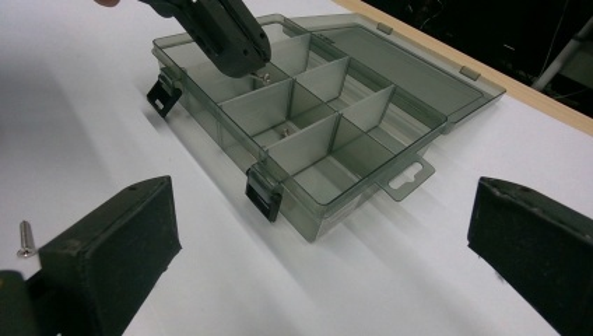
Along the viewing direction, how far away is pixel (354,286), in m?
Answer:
0.169 metres
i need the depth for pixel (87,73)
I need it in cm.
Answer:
26.7 centimetres
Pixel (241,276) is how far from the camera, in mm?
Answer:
165 millimetres
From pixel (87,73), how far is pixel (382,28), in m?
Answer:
0.337 metres
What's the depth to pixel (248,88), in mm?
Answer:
269 millimetres
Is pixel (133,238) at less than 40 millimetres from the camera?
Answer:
no
